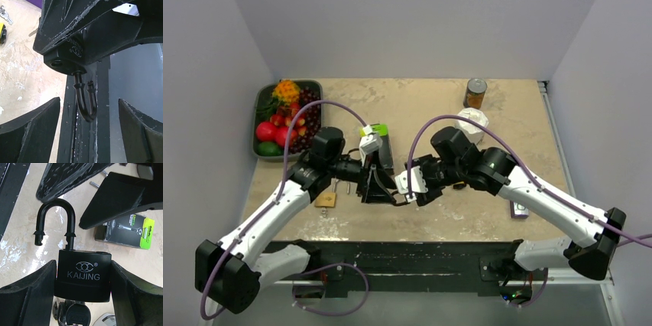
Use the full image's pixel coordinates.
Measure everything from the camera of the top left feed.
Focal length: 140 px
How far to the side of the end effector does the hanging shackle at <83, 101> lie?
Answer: 0.5 centimetres to the left
